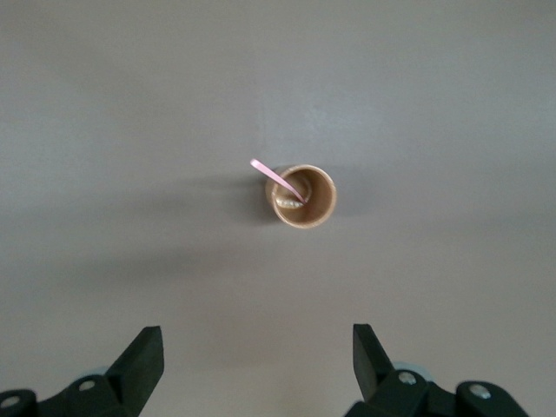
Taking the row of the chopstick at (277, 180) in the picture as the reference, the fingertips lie below it.
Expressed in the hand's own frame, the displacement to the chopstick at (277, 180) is 1 cm to the right, 7 cm up and 25 cm forward.
